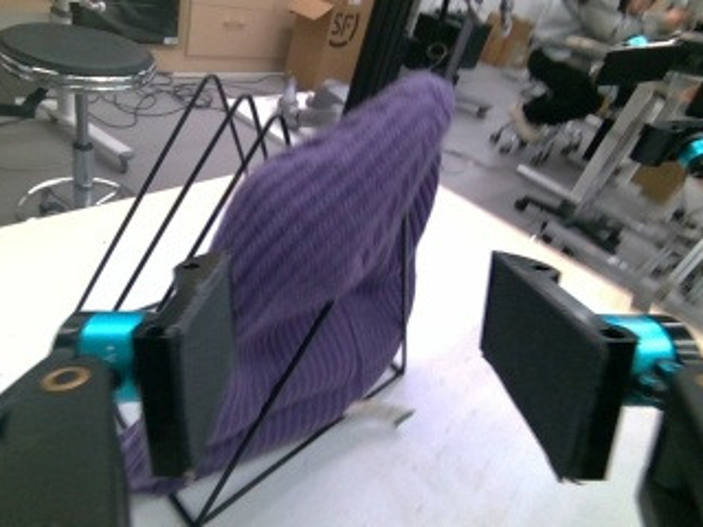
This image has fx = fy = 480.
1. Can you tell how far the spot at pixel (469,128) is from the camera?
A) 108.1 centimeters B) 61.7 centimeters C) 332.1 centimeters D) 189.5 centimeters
C
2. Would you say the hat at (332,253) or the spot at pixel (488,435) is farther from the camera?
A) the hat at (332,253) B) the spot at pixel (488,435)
B
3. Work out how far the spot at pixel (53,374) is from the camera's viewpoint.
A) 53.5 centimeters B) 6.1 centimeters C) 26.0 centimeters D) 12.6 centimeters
B
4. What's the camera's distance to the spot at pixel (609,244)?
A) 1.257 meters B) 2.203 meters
B
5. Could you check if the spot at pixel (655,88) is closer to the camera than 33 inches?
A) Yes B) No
B
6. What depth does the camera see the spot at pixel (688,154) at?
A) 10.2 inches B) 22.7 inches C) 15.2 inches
A
